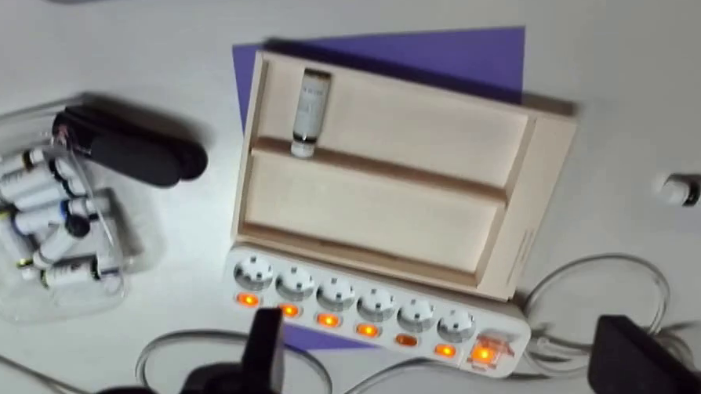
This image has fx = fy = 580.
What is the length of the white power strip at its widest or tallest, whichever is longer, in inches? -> 12.3 inches end to end.
